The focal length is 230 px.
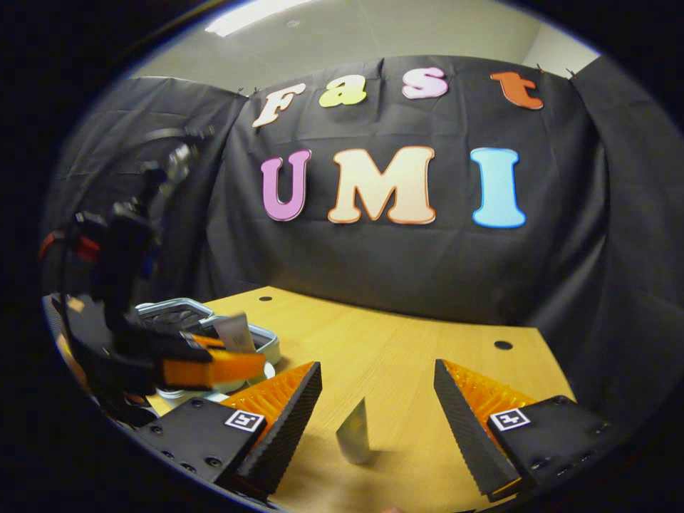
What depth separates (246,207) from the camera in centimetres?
97.1

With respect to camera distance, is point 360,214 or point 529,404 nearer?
point 529,404

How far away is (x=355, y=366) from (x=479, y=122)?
956 mm

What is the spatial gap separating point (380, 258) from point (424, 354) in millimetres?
383

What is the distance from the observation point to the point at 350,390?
373mm

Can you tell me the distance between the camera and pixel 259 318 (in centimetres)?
68.1

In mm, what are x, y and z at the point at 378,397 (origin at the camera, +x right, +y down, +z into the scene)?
(56, 299, 345)

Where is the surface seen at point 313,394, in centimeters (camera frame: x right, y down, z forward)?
(-2.3, 10.2, 12.5)

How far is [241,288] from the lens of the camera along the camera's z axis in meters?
1.03

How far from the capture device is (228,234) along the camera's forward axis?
40.78 inches

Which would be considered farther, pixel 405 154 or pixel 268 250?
pixel 268 250

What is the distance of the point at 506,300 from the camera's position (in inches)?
22.69

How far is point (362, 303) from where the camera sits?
2.596ft

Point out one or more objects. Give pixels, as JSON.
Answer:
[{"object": "tube", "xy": [234, 332]}]

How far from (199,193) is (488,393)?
4.419 feet

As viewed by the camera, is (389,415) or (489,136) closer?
(389,415)

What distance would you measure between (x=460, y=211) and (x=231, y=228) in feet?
3.25

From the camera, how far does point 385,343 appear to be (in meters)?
0.54
